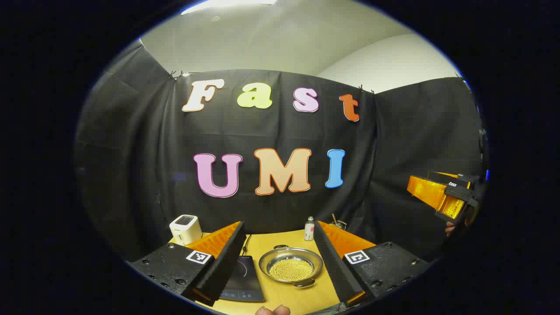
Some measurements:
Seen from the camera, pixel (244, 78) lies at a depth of 80.9cm.
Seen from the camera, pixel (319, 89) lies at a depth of 87.4cm.
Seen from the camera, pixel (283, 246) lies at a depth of 60.1cm.
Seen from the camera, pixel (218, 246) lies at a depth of 8.5cm.
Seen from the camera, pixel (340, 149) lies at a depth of 87.3cm.
